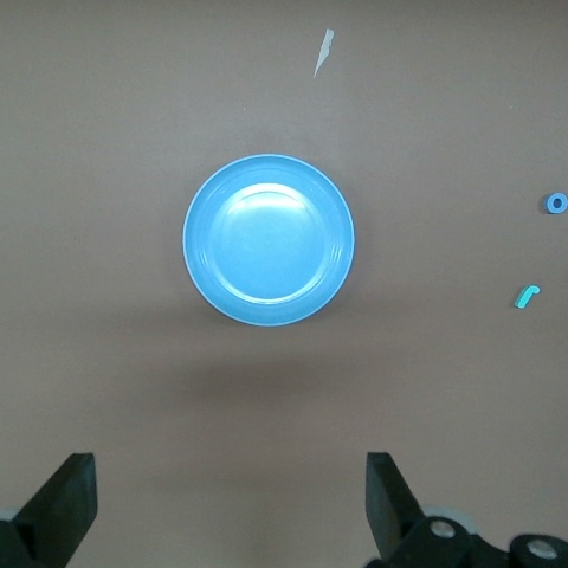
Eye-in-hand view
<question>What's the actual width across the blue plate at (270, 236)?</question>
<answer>About 19.6 cm across.</answer>
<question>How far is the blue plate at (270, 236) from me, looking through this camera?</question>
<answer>It's about 54.6 cm away.</answer>
